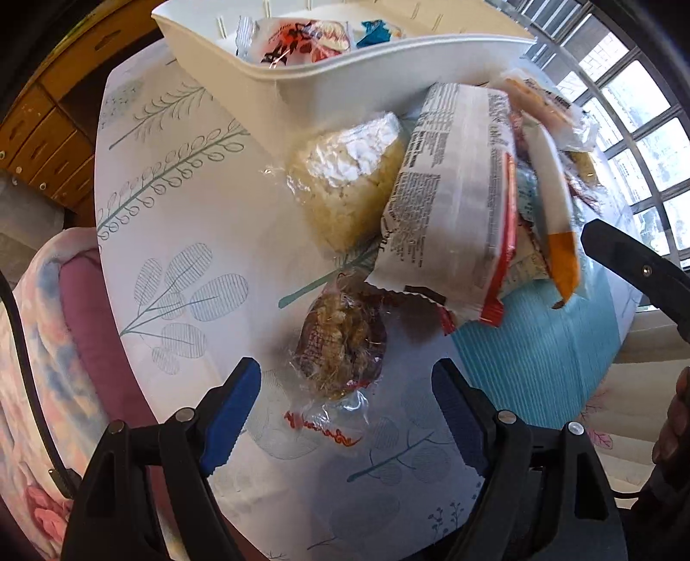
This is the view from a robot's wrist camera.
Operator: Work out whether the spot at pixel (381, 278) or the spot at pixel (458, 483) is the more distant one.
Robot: The spot at pixel (458, 483).
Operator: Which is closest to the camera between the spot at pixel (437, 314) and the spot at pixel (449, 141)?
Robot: The spot at pixel (449, 141).
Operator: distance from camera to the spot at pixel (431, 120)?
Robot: 4.8in.
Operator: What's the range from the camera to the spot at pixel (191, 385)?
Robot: 5.4in.
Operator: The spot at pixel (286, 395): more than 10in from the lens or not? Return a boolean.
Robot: False
